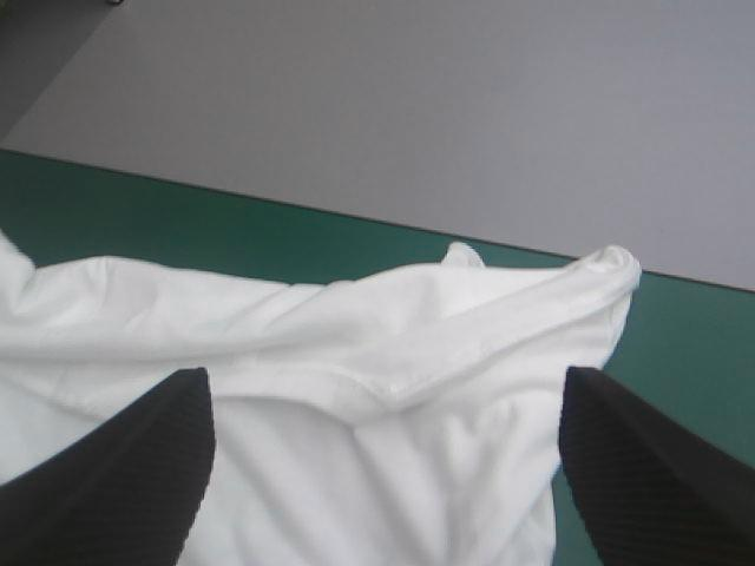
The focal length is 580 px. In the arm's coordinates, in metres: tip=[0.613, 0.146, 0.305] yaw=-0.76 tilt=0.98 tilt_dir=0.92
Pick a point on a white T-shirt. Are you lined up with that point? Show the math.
White T-shirt: pixel (386, 403)
Spot straight below the gripper: (437, 557)
Error right in the picture ≈ -0.024 m
Error up in the picture ≈ 0.071 m
Picture right, in the arm's axes = (cos(yaw), sin(yaw)) = (cos(-0.76), sin(-0.76)) = (0.725, -0.689)
Picture up, in the arm's axes = (-sin(yaw), cos(yaw)) = (0.689, 0.725)
Move = error right × picture right + error up × picture up = -0.024 × (0.725, -0.689) + 0.071 × (0.689, 0.725) = (0.032, 0.068) m
Target = tip + move = (0.613, 0.146) + (0.032, 0.068) = (0.645, 0.214) m
Distance to move = √(0.032² + 0.068²) = 0.075 m
Lined up (within 0.02 m)? 0.075 ≥ 0.02, so no
